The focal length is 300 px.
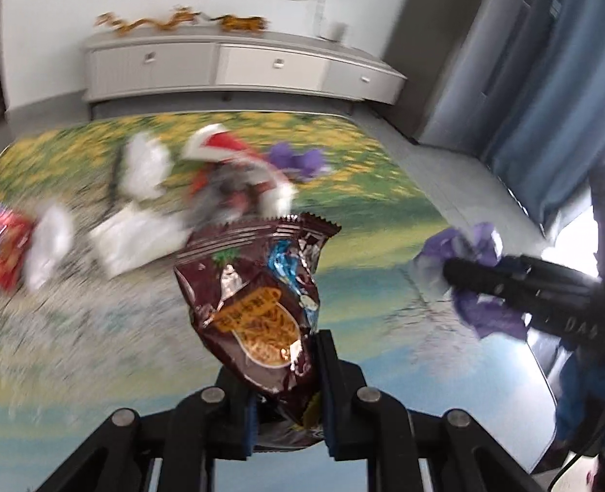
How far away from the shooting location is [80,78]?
105.6cm

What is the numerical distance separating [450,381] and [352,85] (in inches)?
67.84

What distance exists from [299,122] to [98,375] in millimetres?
426

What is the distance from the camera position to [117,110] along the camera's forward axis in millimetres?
1153

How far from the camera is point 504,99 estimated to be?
158.5 centimetres

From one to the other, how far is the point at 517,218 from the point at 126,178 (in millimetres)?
2111

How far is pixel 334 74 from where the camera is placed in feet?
4.780

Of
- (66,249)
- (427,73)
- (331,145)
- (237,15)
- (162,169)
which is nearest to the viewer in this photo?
(66,249)

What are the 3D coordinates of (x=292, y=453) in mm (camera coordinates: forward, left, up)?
(151, 5, -128)

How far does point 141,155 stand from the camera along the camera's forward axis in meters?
0.217

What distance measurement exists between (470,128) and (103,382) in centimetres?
226.2

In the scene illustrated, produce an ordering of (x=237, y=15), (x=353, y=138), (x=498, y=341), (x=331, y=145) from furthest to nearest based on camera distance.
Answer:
(x=237, y=15), (x=353, y=138), (x=331, y=145), (x=498, y=341)

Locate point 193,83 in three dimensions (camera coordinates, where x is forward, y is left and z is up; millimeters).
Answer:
(1198, 512, 782)

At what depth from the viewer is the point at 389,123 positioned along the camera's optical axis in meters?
1.867

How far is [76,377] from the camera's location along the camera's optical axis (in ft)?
0.454

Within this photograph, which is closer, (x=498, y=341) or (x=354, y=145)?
(x=498, y=341)

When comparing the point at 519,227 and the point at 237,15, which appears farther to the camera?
the point at 519,227

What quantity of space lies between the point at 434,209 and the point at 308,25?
1.649m

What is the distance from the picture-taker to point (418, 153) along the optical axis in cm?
166.8

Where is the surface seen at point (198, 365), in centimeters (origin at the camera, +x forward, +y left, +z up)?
(17.4, 6.8, -7.7)

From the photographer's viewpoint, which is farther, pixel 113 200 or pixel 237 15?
pixel 237 15

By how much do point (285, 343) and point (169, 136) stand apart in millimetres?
346

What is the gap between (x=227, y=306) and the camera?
0.258 ft
